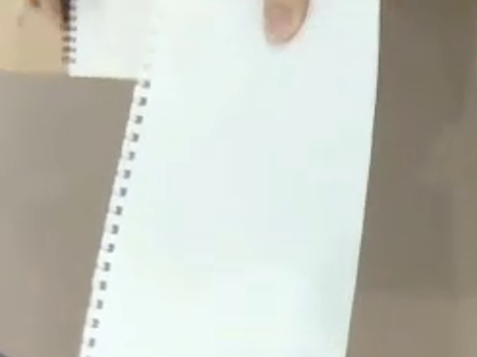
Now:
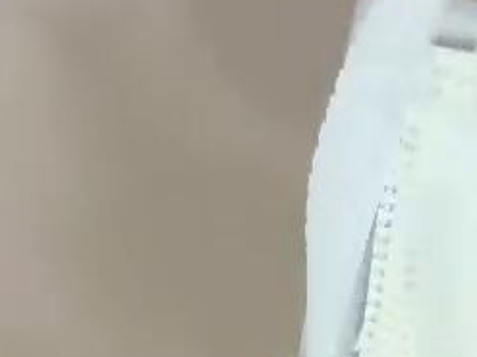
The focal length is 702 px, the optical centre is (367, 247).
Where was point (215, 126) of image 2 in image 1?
out of view
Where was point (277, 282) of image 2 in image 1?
out of view
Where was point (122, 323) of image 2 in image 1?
out of view
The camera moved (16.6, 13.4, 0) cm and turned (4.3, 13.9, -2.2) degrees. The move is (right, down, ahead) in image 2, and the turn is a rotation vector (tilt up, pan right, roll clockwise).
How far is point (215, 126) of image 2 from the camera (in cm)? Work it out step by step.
Same point in image 1: out of view, so can't triangulate
Depth ~ 37.4 cm
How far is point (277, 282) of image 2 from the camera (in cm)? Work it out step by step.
Same point in image 1: out of view, so can't triangulate
Depth ~ 38.1 cm
